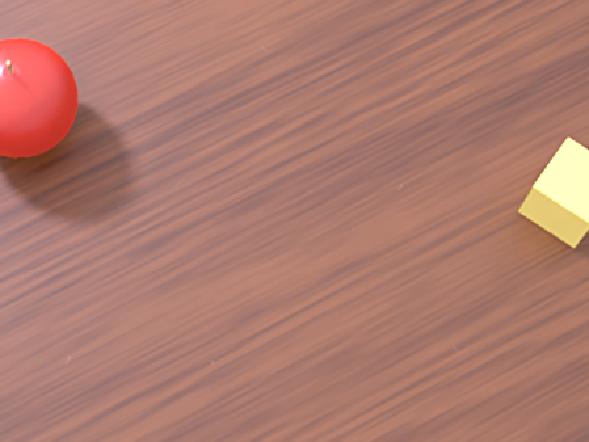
<question>Find the distance between the block near (571, 193) and the point at (486, 404). Measure in cm. Just the number.</question>
<answer>11.7</answer>
<question>camera to the block near (571, 193) distance pls
Measure in cm. Just the number.</question>
<answer>67.5</answer>
<question>Camera distance of the point at (486, 404)? Measure in cm. Just the number.</question>
<answer>66.7</answer>
<question>What's the distance from my viewpoint to the point at (151, 159)? Measure in cm. Just the number.</question>
<answer>70.4</answer>
